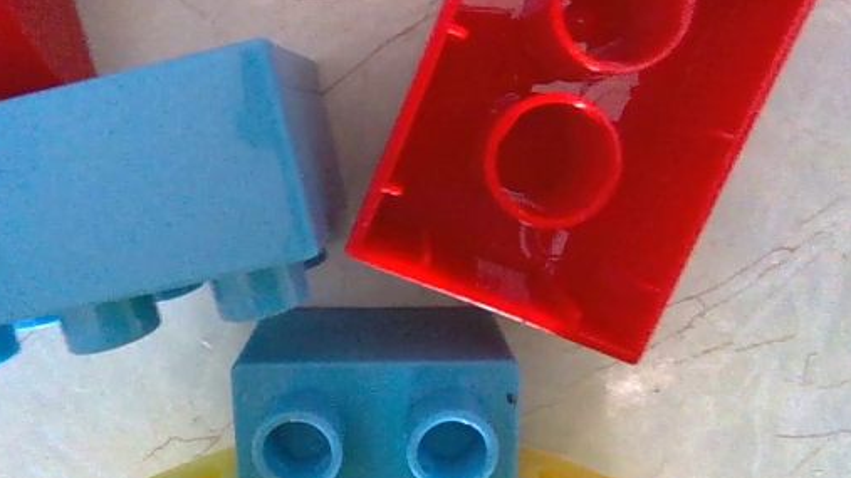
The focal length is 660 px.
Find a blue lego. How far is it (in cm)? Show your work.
Pixel: (378, 423)
Edge pixels: (239, 472), (516, 472)
Apparent size = 516 - 239 = 277 px
Real size: about 3.0 cm
Depth = focal length * real size / apparent size = 660 * 3.0 / 277 = 7.1 cm
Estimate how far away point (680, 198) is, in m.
0.064
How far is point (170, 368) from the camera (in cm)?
9.3
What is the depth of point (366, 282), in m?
0.089
